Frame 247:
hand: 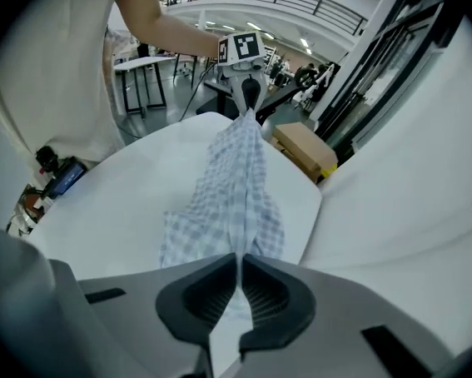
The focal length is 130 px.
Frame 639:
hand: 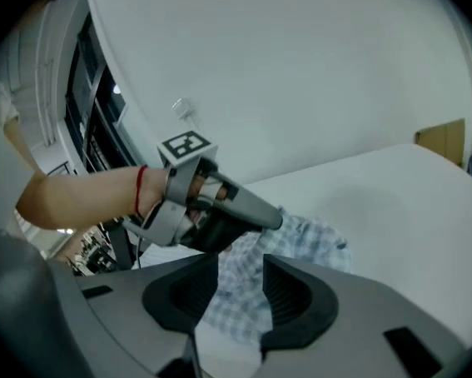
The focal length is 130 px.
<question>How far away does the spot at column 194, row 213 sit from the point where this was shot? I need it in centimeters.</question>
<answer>13.9</answer>
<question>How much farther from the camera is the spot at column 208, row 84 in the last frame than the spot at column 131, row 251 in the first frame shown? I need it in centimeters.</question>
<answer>27.2</answer>
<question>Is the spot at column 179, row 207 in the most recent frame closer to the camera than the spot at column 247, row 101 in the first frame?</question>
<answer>Yes</answer>
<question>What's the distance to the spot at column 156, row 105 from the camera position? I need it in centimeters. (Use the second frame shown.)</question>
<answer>58.6</answer>
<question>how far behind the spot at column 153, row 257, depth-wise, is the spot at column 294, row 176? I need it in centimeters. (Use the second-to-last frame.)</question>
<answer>23.0</answer>
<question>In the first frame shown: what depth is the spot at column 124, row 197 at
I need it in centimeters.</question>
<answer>25.1</answer>
